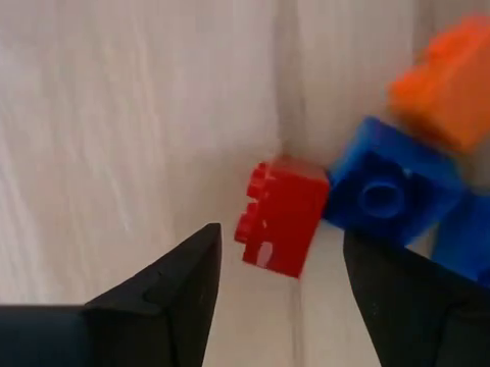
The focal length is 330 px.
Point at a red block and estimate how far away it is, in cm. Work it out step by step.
Position in the image: (288, 182)
Opposite edges: (249, 204), (317, 225)
Apparent size = sqrt((317 - 249)^2 + (225 - 204)^2) = 71 px
Physical size: about 2.1 cm
Distance from the camera = focal length * physical size / apparent size = 330 * 2.1 / 71 = 9.8 cm
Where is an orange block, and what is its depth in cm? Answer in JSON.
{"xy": [488, 61], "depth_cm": 9.3}
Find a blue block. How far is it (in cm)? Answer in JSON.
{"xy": [397, 188], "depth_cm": 9.7}
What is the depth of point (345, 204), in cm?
10.3
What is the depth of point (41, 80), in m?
0.137
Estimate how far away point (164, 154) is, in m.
0.138
